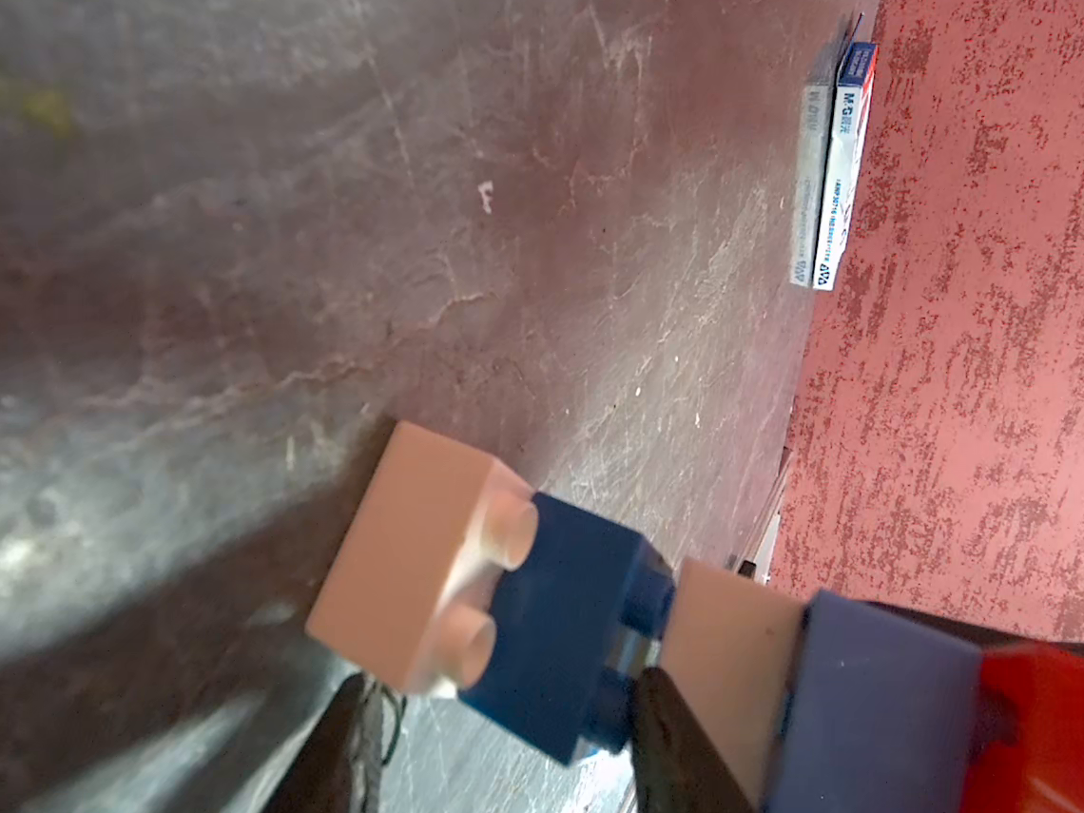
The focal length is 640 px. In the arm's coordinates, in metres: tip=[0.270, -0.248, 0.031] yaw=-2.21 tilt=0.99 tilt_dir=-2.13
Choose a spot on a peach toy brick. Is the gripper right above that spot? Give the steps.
Peach toy brick: at (412, 565)
Spot straight below the gripper: (503, 704)
Error right in the image: about -0.003 m
Error up in the image: about 0.021 m
Image right, in the arm's axes = (cos(yaw), sin(yaw)) = (cos(-2.21), sin(-2.21)) = (-0.597, -0.803)
Image up, in the arm's axes = (-sin(yaw), cos(yaw)) = (0.803, -0.597)
Move = error right * image right + error up * image up = -0.003 * (-0.597, -0.803) + 0.021 * (0.803, -0.597) = (0.019, -0.010) m
Goal = tip + move = (0.270, -0.248) + (0.019, -0.010) = (0.289, -0.258) m
Length of the move = sqrt(0.019^2 + (-0.010)^2) = 0.021 m
Lined up (within 0.02 m)? 0.021 >= 0.02, so no
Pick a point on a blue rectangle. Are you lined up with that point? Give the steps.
Blue rectangle: at (873, 750)
Spot straight below the gripper: (503, 704)
Error right in the image: about 0.015 m
Error up in the image: about 0.009 m (measured parallel to the ground, though from here the point appears below the landing spot)
Image right, in the arm's axes = (cos(yaw), sin(yaw)) = (cos(-2.21), sin(-2.21)) = (-0.597, -0.803)
Image up, in the arm's axes = (-sin(yaw), cos(yaw)) = (0.803, -0.597)
Move = error right * image right + error up * image up = 0.015 * (-0.597, -0.803) + 0.009 * (0.803, -0.597) = (-0.002, -0.017) m
Goal = tip + move = (0.270, -0.248) + (-0.002, -0.017) = (0.268, -0.265) m
Length of the move = sqrt((-0.002)^2 + (-0.017)^2) = 0.017 m
Lined up (within 0.02 m)? 0.017 < 0.02, so yes
